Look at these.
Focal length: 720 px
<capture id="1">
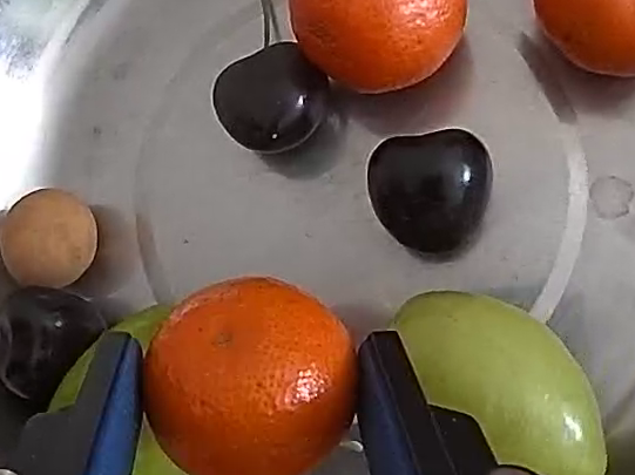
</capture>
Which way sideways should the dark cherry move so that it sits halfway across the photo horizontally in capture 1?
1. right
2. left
2
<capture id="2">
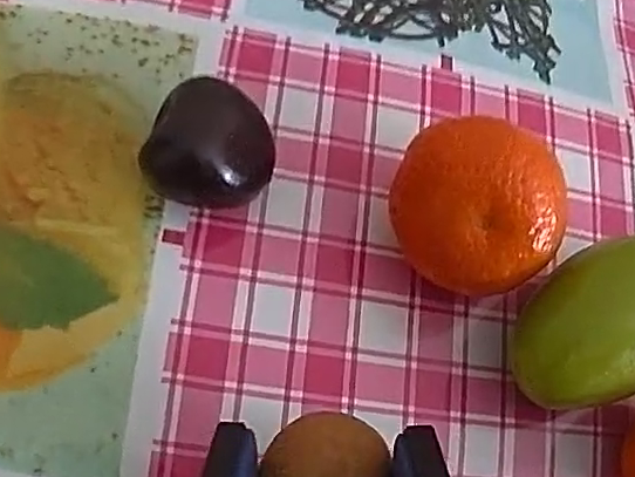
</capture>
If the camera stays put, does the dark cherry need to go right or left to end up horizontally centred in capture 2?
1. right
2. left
1
